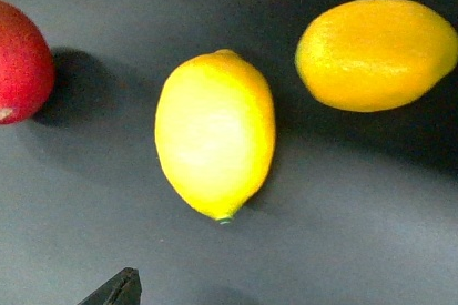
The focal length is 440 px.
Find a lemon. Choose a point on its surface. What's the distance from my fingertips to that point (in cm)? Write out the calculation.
Where the fingertips would meet: at (315, 286), depth ~ 10.0 cm
Lemon: at (215, 132), depth ~ 21.9 cm
Ahead = object depth - fingertip depth = 21.9 - 10.0 = 11.9 cm
Right of the fingertips ~ -4.0 cm
Down from the fingertips ~ -5.0 cm
Straight-line distance = sqrt(ahead**2 + right**2 + down**2) = sqrt(11.9**2 + (-4.0)**2 + (-5.0)**2) = 13.5 cm
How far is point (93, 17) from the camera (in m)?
0.317
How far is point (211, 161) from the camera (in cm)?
21.9
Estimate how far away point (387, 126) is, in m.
0.255
